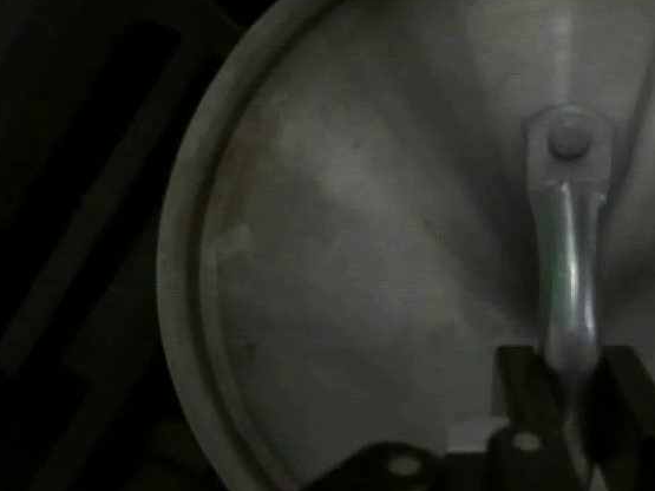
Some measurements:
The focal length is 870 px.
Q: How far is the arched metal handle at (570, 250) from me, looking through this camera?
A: Seen from the camera, the arched metal handle at (570, 250) lies at a depth of 6.5 inches.
